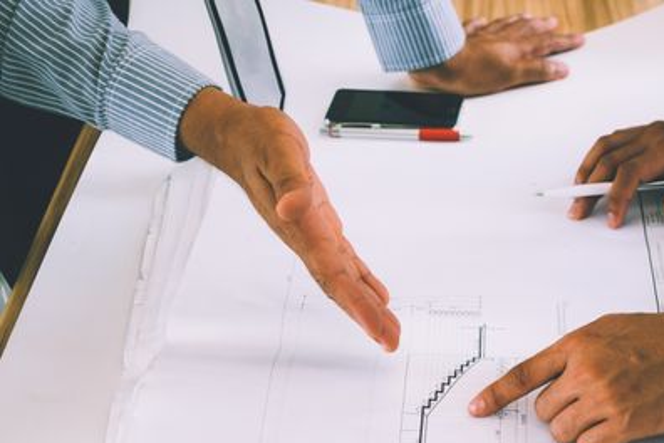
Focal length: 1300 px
<question>Hey, how wide's the striped shirt cuff at 150,96? Report lengths in metres. Answer in JSON.</question>
<answer>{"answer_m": 0.11}</answer>
<question>Does the red pen fit in 0.029 m of space side to side? Answer in JSON.</question>
<answer>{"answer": true}</answer>
<question>How much does the red pen measure along its longest side? Report lengths in metres. Answer in JSON.</question>
<answer>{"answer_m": 0.14}</answer>
<question>Calculate the distance from the striped shirt cuff at 150,96 to the black smartphone at 393,108. Report lengths in metres. Answer in JSON.</question>
<answer>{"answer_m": 0.26}</answer>
